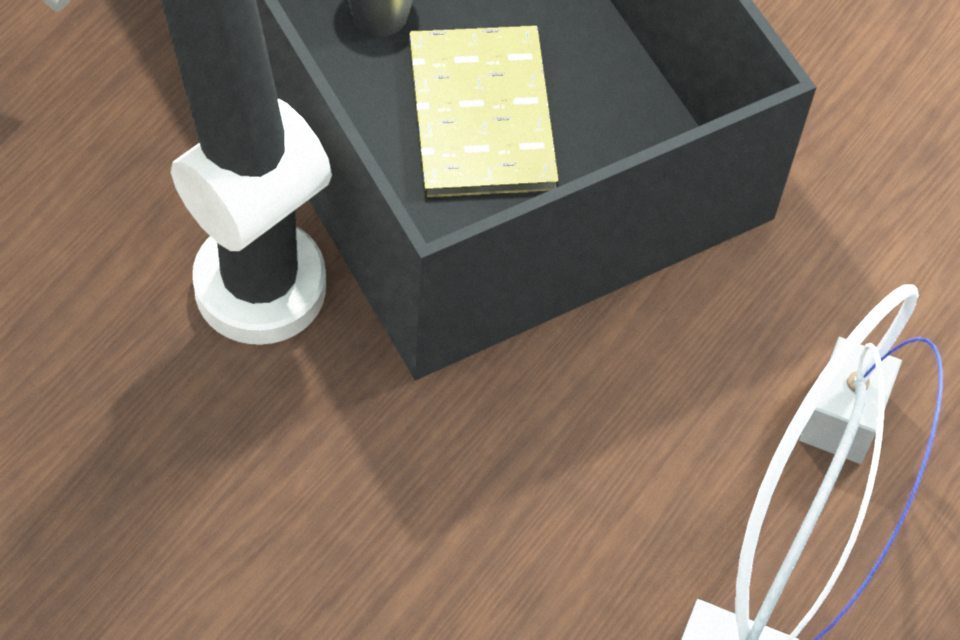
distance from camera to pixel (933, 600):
6.2 feet
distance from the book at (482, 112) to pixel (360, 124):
0.4 feet
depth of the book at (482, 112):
6.9 feet
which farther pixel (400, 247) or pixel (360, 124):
Pixel (360, 124)
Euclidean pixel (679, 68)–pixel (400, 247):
1.4 feet
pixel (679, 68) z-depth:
6.9 feet
